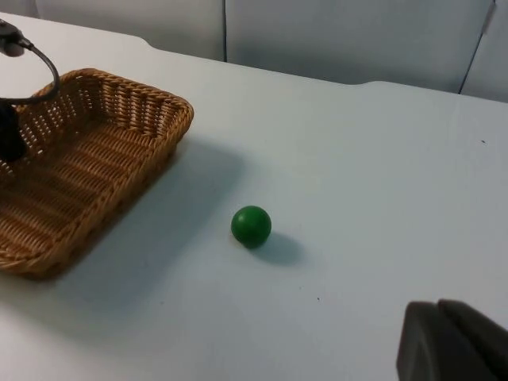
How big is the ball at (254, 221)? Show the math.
Real span ≈ 4.4 cm
Endpoints: (238, 241), (264, 210)
Span in pixels = √((264 - 238)² + (241 - 210)²) = 40 px
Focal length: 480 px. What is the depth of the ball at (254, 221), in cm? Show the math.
Distance = focal length × real span / span in pixels = 480 × 4.4 / 40 = 52.8 cm
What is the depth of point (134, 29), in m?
0.921
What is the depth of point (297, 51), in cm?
84.1
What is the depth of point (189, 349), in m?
0.448
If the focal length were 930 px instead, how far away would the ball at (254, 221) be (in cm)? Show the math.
Distance = focal length × real span / span in pixels = 930 × 4.4 / 40 = 102.3 cm
